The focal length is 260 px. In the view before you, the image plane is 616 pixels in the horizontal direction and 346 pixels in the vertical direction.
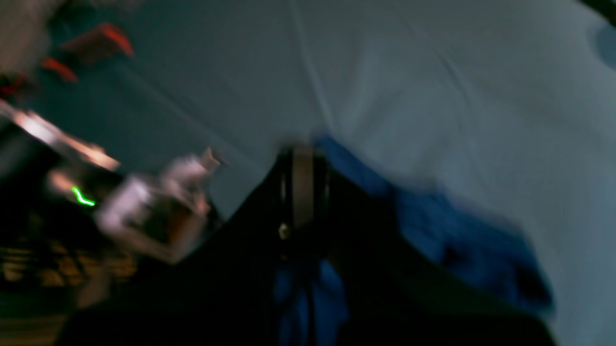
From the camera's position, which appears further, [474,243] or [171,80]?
[171,80]

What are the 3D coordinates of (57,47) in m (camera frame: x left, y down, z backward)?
(0.434, -0.218, -0.448)

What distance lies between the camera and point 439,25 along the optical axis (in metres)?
0.324

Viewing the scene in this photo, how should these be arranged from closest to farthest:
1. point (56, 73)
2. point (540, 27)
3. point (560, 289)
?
point (560, 289), point (540, 27), point (56, 73)

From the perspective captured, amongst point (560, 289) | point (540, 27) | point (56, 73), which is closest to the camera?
point (560, 289)

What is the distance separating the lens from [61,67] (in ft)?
1.395

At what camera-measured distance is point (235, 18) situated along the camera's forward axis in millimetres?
401

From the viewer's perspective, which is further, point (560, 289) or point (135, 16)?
point (135, 16)

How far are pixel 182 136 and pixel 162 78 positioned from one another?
11.5 cm

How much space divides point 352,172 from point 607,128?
25.0 cm

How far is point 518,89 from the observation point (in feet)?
0.914

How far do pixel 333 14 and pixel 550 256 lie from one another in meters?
0.368

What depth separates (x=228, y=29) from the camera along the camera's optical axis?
1.292 feet

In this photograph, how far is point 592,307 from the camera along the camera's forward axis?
211 millimetres

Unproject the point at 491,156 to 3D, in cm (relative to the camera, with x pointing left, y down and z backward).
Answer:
(-18.0, -1.6, -25.9)

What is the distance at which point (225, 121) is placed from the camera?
33.1 centimetres

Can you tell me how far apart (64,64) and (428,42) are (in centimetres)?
55.7

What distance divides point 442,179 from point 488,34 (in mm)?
194

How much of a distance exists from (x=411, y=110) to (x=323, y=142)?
102mm

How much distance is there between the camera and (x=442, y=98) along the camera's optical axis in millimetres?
288

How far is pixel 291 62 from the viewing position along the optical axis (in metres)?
0.345

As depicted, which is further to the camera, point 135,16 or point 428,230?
point 135,16

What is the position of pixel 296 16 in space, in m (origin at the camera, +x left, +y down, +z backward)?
(0.018, -0.226, -0.376)
